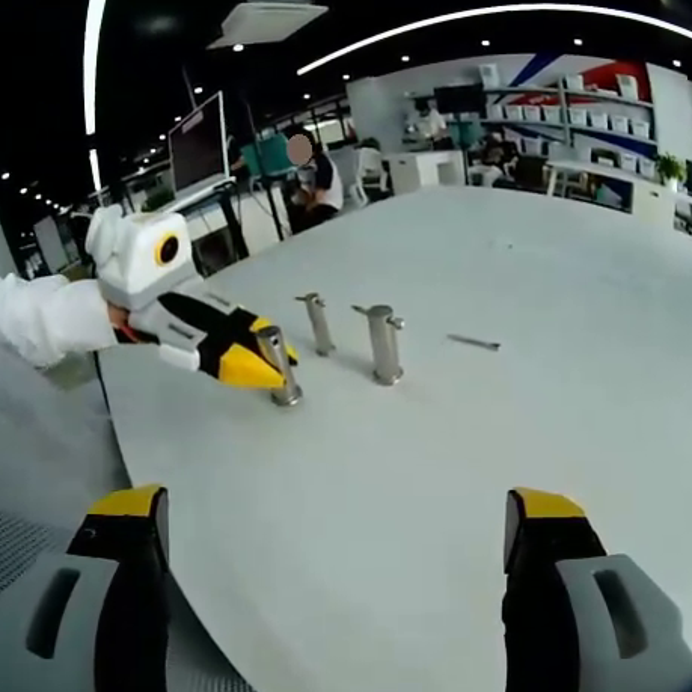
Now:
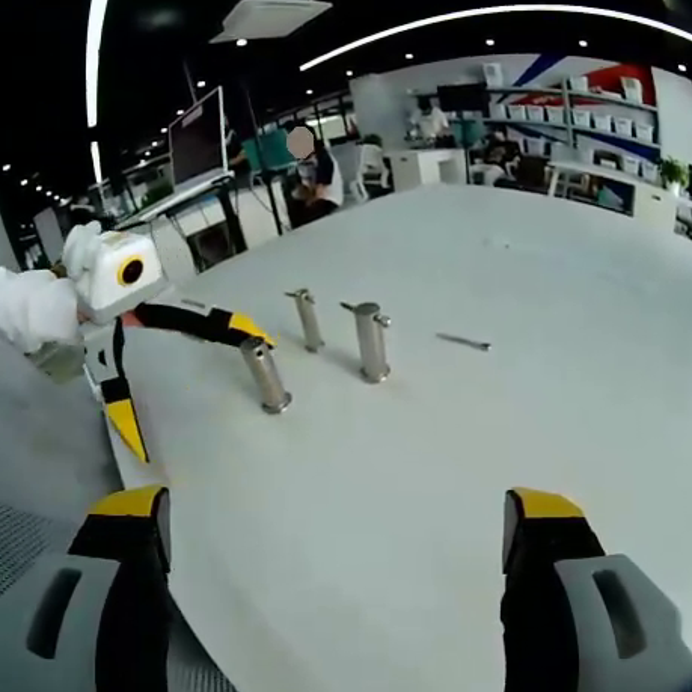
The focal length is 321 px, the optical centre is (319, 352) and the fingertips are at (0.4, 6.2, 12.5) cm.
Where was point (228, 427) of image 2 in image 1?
[239, 429]
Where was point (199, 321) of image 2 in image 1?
[220, 320]
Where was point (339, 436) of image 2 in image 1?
[354, 438]
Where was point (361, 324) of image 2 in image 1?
[373, 327]
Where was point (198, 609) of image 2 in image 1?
[214, 615]
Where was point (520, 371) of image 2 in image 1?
[529, 371]
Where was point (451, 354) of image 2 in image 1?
[461, 354]
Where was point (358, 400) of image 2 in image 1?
[369, 402]
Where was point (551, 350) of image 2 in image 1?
[556, 349]
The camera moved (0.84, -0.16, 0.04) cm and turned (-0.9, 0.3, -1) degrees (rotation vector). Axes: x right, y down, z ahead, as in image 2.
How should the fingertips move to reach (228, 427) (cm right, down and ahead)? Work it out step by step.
In image 1: (239, 429)
Lens distortion: small
Without the rotation = (239, 429) rotated by (0.9, -0.3, 1) degrees = (236, 422)
Disparity in x = 236 − 228 = 8 px, too small to triangulate
Depth by eye ≈ 25.4 cm
Right of the camera ≈ -7.6 cm
Down from the camera ≈ 6.2 cm
From the fingertips = (right, down, depth) − fingertips = (-7.6, 6.2, 25.4) − (0.4, 6.2, 12.5) = (-8.0, 0.0, 12.9) cm
Between the fingers? no
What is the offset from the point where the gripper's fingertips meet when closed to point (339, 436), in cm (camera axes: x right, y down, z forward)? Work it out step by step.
In image 1: (354, 438)
Lens distortion: small
Without the rotation = (354, 438) rotated by (0.9, -0.3, 1) degrees = (351, 433)
Disparity in x = 351 − 339 = 12 px
Pixels from centre = 351 − 319 = 32 px
Depth = (focal length × move right − pixels from centre × move ahead) / disparity = (321 × 0.84 − 32 × 0.04) / 12 = (269.64 − 1.28) / 12 = 268.36 / 12 = 22.4 cm
Right of the camera = (x − centre x) × depth / focal length = (339 − 319) × 22.4 / 321 = 1.4 cm
Down from the camera = (y − centre y) × depth / focal length = (436 − 352) × 22.4 / 321 = 5.9 cm
From the fingertips = (right, down, depth) − fingertips = (1.4, 5.9, 22.4) − (0.4, 6.2, 12.5) = (1.0, -0.3, 9.9) cm
Between the fingers? no
